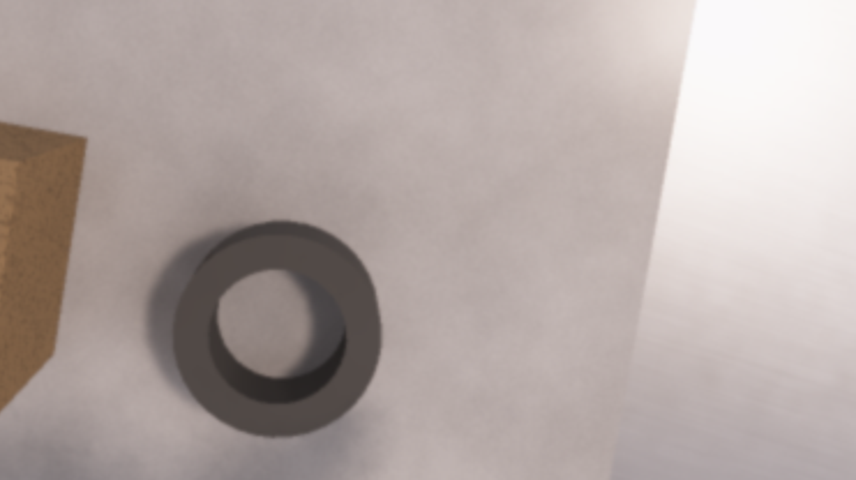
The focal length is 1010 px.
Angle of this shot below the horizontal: 78 deg
